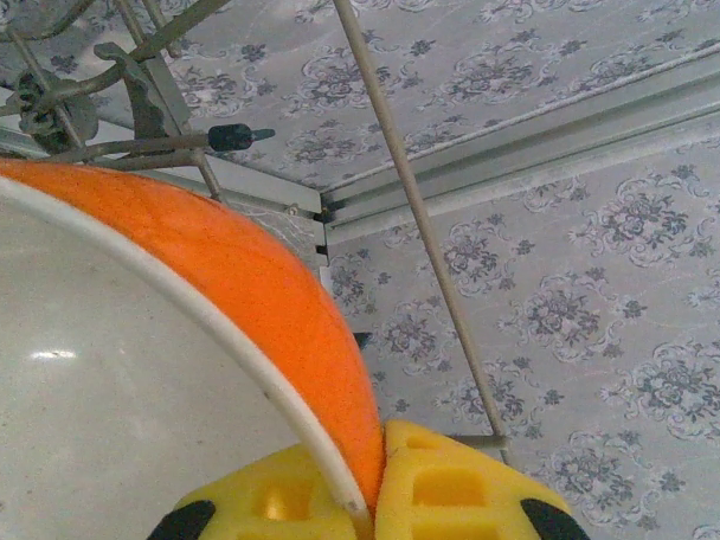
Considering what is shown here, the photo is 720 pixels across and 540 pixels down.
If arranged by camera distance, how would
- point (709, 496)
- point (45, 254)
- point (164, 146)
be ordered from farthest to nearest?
point (709, 496) > point (164, 146) > point (45, 254)

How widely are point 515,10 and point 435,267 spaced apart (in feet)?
0.48

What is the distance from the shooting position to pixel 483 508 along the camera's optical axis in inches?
2.36

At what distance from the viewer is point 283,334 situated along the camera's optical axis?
0.06 metres

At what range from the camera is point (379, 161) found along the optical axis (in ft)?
1.25

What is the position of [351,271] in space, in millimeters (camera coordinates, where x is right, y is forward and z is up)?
(-9, 449, -2)

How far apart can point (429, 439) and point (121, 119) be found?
0.26 metres

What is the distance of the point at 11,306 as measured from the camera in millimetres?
105

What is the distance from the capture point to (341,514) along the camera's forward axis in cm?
5.9

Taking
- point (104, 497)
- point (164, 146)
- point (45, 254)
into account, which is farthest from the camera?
point (164, 146)

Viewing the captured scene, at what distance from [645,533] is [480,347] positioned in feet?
0.54

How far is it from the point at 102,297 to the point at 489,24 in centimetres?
21.6

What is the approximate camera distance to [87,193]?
58 mm

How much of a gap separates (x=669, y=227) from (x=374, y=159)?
0.22 m

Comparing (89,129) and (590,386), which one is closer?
(89,129)

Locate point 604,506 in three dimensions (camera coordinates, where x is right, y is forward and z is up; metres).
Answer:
(0.172, 0.320, -0.166)

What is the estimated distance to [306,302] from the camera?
0.07 meters

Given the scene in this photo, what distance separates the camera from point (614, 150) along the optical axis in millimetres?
319

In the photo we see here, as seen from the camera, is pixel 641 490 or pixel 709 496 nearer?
pixel 709 496

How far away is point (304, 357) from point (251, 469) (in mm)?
24

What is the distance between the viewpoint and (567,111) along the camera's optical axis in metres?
0.31

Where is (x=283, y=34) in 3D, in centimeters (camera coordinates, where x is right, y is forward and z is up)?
(-3.6, 21.9, 11.2)

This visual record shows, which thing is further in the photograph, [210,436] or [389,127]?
[389,127]
